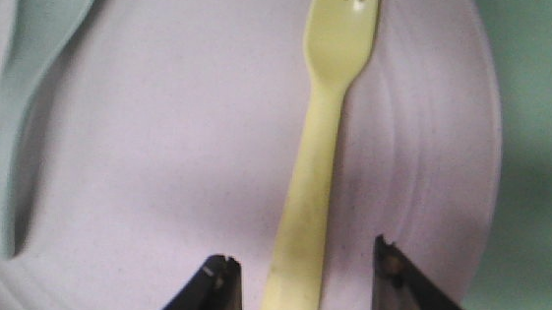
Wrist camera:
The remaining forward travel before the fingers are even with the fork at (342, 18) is 8.4 centimeters.
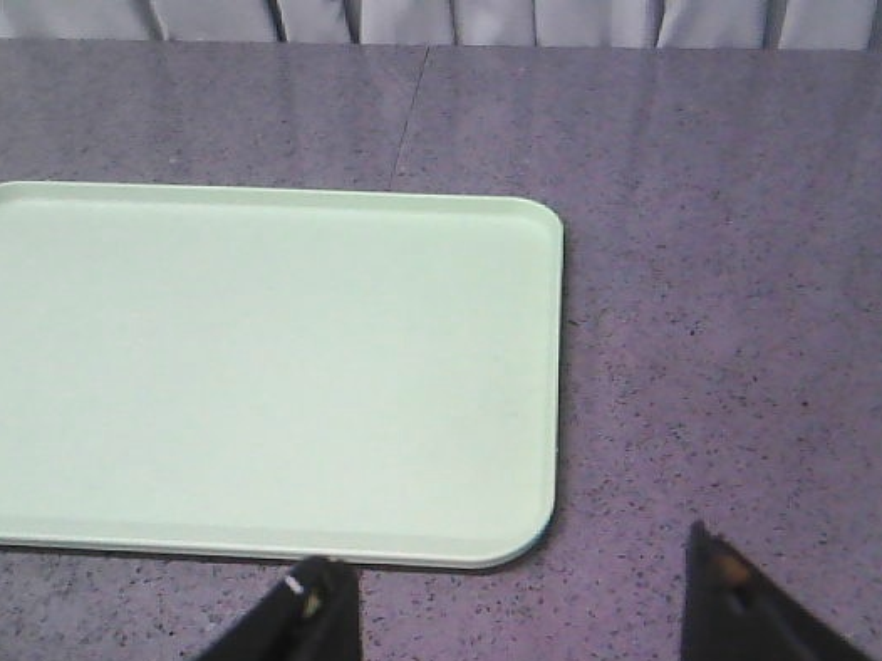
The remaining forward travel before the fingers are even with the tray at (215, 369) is 29.2 centimeters.
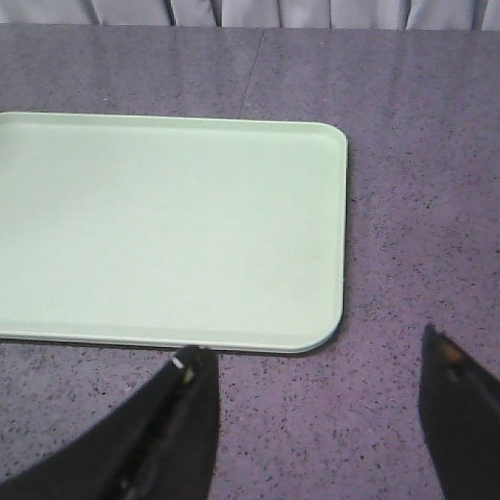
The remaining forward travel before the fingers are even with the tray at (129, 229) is 29.2 centimeters.
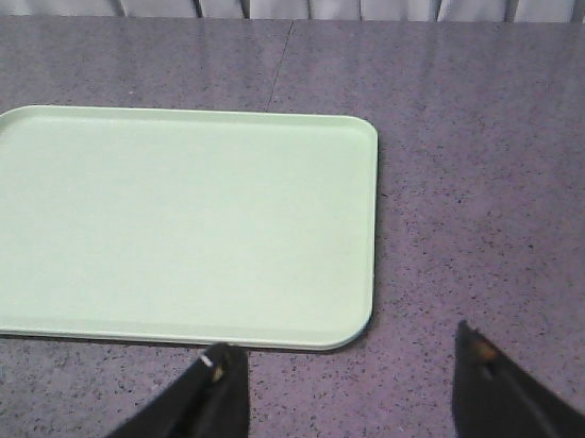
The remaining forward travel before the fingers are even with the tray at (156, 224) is 29.3 centimeters.
